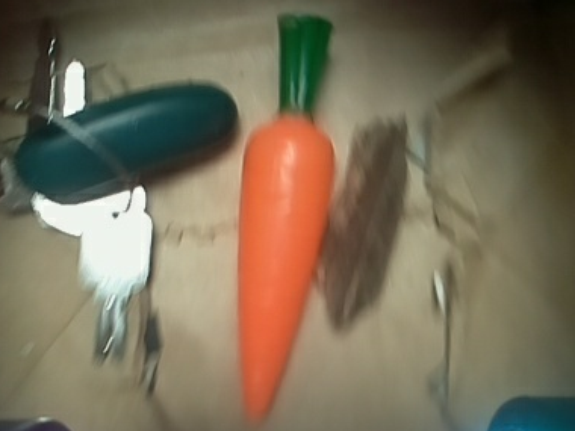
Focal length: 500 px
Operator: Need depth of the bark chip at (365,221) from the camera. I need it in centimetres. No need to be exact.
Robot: about 17cm
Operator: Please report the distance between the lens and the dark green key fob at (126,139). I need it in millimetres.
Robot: about 163mm
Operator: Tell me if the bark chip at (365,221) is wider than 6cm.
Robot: no
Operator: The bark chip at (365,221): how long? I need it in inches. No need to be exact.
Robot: about 3in
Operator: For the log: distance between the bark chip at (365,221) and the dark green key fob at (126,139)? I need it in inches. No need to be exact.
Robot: about 3in
